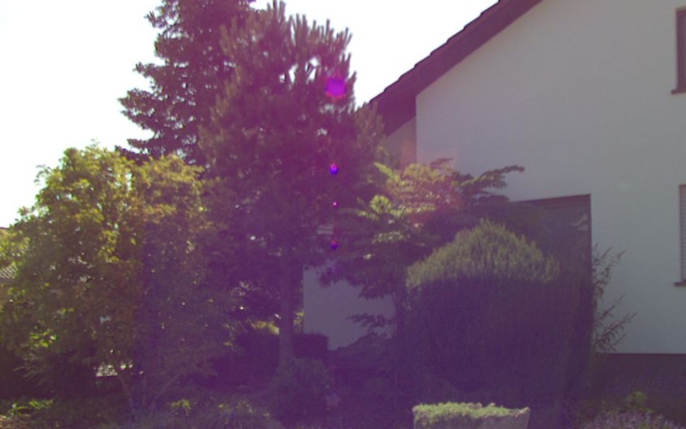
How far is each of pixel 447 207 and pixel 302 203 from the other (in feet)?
6.66

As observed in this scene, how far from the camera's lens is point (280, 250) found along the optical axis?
12517 mm

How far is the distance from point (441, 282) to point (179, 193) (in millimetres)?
4077

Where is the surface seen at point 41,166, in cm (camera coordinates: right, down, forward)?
(-391, -60, 1059)

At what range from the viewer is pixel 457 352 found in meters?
8.44

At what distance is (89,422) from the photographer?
978 centimetres

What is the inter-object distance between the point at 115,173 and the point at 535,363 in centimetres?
579

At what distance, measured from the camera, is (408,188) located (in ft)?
36.3

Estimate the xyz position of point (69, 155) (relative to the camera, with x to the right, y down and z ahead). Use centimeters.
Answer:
(-350, -73, 1048)

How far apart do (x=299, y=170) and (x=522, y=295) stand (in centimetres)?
450

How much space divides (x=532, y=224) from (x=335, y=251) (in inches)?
113

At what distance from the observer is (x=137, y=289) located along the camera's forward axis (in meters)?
9.77

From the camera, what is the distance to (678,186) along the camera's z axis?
475 inches

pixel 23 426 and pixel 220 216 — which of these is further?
pixel 220 216

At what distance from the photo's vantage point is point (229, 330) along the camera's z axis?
36.7 feet

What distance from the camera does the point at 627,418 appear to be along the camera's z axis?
739 cm

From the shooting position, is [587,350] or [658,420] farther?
[587,350]

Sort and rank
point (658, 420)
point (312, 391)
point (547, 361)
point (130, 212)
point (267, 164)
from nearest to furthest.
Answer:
point (658, 420) < point (547, 361) < point (312, 391) < point (130, 212) < point (267, 164)

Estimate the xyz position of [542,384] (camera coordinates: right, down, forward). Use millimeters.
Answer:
(2174, 1797, 8745)

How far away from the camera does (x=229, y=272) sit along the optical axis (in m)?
12.5

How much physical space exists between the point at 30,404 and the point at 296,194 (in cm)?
490

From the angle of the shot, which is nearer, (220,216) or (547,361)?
(547,361)

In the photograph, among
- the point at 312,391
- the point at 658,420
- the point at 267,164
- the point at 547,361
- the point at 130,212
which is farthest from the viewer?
the point at 267,164
